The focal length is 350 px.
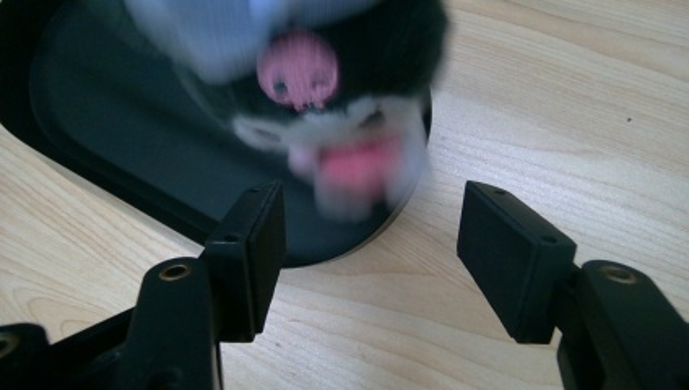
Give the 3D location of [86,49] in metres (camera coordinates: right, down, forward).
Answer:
(-0.184, -0.104, 0.251)

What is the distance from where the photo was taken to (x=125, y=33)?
0.248m

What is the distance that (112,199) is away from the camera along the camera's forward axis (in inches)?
8.97

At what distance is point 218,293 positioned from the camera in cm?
7.2

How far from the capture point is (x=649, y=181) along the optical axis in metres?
0.177

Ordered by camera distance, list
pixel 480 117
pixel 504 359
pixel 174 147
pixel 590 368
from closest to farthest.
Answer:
1. pixel 590 368
2. pixel 504 359
3. pixel 480 117
4. pixel 174 147

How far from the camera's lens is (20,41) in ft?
0.810

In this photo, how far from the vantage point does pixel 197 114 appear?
22.6cm

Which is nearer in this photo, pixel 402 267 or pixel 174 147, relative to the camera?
pixel 402 267

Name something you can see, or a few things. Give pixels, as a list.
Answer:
- toy (325, 104)

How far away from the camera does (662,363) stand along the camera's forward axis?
0.049m

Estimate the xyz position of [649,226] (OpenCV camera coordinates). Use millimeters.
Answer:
(151, 16, 173)

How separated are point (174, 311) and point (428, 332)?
0.152m

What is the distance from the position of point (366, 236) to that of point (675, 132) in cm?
16.7

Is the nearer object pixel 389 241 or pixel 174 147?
pixel 389 241

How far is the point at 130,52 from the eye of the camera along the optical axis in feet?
0.799

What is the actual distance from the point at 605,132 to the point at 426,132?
92mm

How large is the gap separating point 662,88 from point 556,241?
18.0 cm
